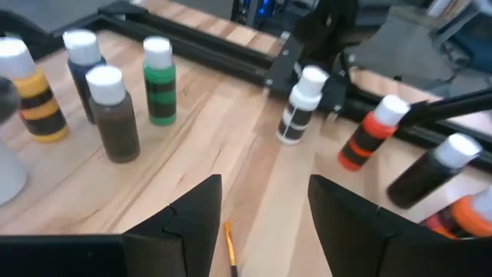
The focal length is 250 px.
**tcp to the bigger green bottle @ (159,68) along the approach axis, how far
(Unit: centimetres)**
About 16.8 cm

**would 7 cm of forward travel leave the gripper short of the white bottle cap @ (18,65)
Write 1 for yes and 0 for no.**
1

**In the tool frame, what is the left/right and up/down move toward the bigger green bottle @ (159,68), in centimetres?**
10.1 cm left, 3.9 cm up

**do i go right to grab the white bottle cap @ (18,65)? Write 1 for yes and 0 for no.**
0

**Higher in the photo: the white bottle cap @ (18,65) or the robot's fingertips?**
The white bottle cap @ (18,65)

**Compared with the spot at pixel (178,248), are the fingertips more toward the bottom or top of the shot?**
Top

